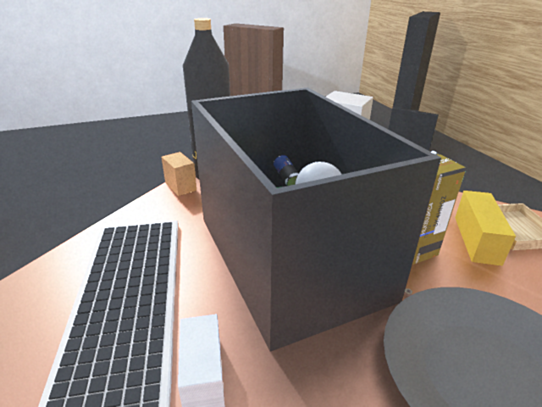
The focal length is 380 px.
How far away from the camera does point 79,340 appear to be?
0.444 metres

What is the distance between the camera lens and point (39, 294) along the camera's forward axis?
528mm

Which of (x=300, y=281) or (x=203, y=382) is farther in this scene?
(x=300, y=281)

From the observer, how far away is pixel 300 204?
1.168 ft

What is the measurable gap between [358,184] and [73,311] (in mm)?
392

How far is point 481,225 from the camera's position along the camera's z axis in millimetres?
581

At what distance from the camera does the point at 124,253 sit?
1.897 feet

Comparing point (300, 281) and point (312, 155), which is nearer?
point (300, 281)

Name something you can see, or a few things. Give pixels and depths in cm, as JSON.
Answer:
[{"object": "box", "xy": [200, 363], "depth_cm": 38.6}, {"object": "battery", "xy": [286, 170], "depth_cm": 59.2}, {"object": "keyboard", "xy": [120, 323], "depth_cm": 46.6}]

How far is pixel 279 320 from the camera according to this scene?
43.1cm

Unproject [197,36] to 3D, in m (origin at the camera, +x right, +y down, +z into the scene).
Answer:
(-0.133, -0.303, 0.682)

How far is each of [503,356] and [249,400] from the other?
30.3 centimetres

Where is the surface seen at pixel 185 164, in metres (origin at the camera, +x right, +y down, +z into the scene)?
(-0.167, -0.077, 0.739)

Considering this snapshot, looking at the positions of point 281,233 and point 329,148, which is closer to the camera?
point 281,233

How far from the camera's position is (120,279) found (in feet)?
1.743

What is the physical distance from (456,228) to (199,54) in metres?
0.559

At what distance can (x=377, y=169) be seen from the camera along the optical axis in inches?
15.00

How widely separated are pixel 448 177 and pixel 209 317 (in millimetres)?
366
